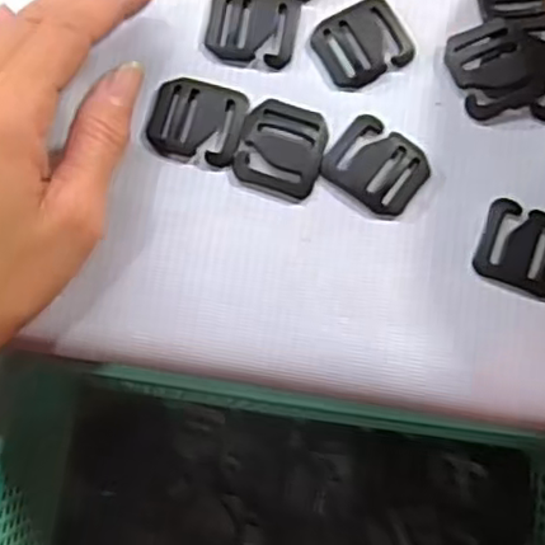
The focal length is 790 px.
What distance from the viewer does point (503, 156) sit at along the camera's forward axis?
30.4cm

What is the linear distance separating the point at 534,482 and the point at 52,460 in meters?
0.258

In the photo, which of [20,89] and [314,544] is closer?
[20,89]

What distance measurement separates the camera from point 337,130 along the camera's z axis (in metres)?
0.298

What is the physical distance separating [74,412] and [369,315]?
0.202 metres

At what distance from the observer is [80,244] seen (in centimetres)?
24.8

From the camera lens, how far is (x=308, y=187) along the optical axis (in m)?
0.294

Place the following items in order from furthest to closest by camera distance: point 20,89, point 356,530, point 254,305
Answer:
1. point 356,530
2. point 254,305
3. point 20,89

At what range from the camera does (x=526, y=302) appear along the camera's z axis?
11.59 inches

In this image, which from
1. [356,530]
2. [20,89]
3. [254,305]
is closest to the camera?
[20,89]

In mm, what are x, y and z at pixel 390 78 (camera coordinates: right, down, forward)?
(45, -76, 306)

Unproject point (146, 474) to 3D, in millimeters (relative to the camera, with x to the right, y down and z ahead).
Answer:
(-66, 104, 416)

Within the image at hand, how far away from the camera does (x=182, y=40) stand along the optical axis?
0.301 m

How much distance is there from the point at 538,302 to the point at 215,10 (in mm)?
163

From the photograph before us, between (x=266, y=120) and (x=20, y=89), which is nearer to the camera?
(x=20, y=89)

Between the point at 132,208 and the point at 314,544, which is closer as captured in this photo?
the point at 132,208

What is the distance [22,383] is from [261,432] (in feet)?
0.429

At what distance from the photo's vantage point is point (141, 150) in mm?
291

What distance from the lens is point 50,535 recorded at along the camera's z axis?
421 millimetres

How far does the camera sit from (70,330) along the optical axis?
0.914ft

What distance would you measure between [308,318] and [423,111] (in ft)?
0.301

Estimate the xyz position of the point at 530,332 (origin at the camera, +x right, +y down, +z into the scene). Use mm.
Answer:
(91, 21, 294)

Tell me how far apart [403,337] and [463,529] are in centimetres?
18.8
